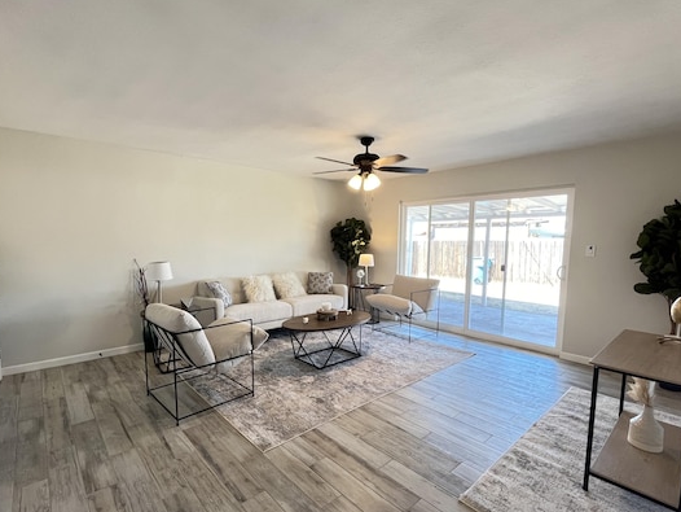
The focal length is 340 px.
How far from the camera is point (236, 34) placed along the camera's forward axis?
6.13 ft

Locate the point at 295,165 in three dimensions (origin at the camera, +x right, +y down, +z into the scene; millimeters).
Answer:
(-692, -1343, 5169)

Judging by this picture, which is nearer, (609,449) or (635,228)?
(609,449)

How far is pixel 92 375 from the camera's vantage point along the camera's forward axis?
11.3 feet

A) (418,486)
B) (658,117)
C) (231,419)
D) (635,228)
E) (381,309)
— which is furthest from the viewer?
(381,309)

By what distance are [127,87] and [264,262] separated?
3.45 meters

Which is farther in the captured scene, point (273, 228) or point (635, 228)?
point (273, 228)

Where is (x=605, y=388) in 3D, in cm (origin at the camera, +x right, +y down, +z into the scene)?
(260, 132, 346)

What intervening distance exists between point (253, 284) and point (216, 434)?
2.83m

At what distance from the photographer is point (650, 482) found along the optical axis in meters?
1.84

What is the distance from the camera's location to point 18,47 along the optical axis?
194 cm

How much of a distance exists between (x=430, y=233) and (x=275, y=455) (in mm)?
4454

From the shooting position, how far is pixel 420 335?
5.30 meters

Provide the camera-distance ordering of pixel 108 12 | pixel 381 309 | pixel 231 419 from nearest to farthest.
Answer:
pixel 108 12 → pixel 231 419 → pixel 381 309

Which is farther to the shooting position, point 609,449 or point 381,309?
point 381,309

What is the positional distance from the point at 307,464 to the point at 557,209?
4211 mm

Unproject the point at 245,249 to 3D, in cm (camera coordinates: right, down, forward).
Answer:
(-153, -9, 537)

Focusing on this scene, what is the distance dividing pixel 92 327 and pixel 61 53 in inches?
121

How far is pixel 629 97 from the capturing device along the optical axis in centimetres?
275

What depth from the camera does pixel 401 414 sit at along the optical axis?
2.84 metres

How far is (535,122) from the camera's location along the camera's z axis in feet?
10.8

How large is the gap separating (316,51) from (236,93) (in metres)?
0.85

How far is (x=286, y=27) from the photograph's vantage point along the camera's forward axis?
1.83 metres
